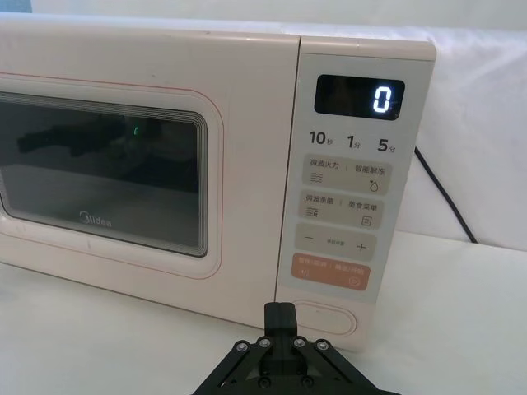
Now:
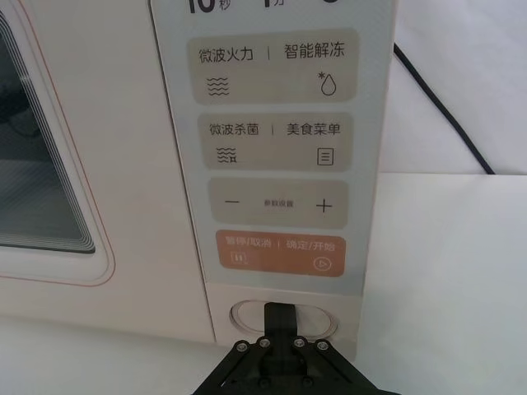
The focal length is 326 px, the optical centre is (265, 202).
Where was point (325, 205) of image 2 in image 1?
[362, 246]
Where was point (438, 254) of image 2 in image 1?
[426, 297]
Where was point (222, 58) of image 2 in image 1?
[322, 165]
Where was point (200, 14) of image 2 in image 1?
[316, 144]
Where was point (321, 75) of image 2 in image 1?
[371, 181]
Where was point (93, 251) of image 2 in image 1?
[202, 256]
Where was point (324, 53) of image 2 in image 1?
[374, 172]
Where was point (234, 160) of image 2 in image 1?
[315, 215]
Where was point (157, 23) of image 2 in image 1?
[292, 143]
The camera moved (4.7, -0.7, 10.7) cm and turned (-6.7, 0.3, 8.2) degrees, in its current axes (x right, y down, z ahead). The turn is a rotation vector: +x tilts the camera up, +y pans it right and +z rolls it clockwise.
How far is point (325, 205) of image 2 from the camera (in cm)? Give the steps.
Match in image 1: (362, 246)
Lens distortion: small
With the camera's turn undone = (362, 246) rotated by (6.7, -0.3, -8.2) degrees = (362, 194)
Disparity in x = 362 - 325 = 37 px
Pixels from centre = 362 - 265 = 97 px
Depth = (focal length * move right - pixels from centre * move ahead) / disparity = (326 * 4.7 - 97 * 10.7) / 37 = (1532.2 - 1037.9) / 37 = 494.3 / 37 = 13.4 cm
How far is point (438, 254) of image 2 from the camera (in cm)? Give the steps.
Match in image 1: (426, 297)
Lens distortion: small
With the camera's turn undone = (426, 297) rotated by (6.7, -0.3, -8.2) degrees = (429, 234)
Disparity in y = 234 - 254 = -20 px
Pixels from centre = 234 - 202 = 32 px
Depth = (focal length * move down - pixels from centre * move ahead) / disparity = (326 * (-0.7) - 32 * 10.7) / (-20) = (-228.2 - 342.4) / (-20) = -570.6 / (-20) = 28.5 cm
